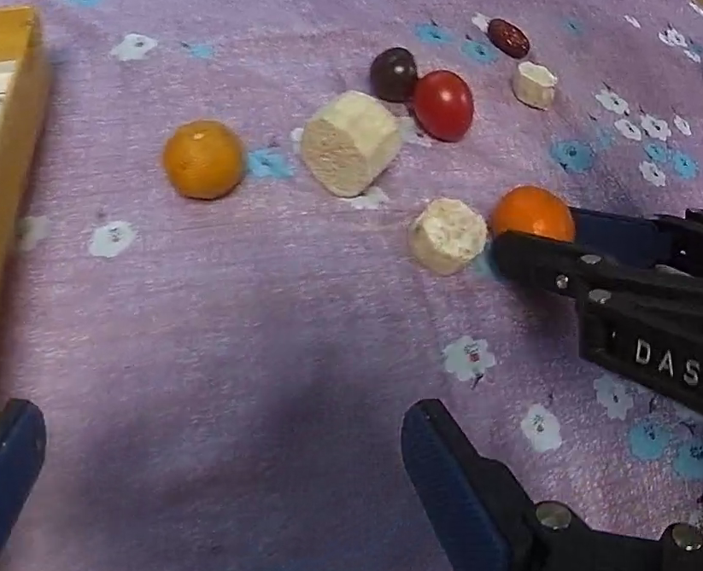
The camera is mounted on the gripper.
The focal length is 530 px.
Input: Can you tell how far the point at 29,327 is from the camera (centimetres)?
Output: Approx. 16.2 cm
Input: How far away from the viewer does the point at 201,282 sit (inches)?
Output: Approx. 7.3 in
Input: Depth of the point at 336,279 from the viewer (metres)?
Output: Approx. 0.195 m
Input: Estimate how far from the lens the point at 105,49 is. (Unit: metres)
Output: Approx. 0.241 m
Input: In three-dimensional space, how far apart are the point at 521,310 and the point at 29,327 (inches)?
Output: Approx. 7.4 in
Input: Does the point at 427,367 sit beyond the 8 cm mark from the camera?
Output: Yes
